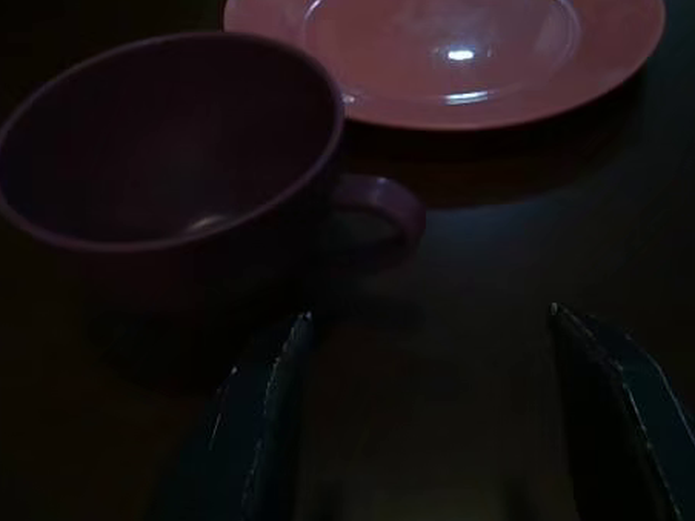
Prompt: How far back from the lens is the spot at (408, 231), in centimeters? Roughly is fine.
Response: 17 centimeters

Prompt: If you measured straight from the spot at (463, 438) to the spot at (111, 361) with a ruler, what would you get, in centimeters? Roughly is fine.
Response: 11 centimeters

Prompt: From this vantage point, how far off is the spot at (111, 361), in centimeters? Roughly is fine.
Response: 21 centimeters

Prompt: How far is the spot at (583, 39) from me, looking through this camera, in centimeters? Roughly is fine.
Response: 30 centimeters

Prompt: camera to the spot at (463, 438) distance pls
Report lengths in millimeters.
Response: 181 millimeters

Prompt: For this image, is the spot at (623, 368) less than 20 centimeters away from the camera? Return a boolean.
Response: true

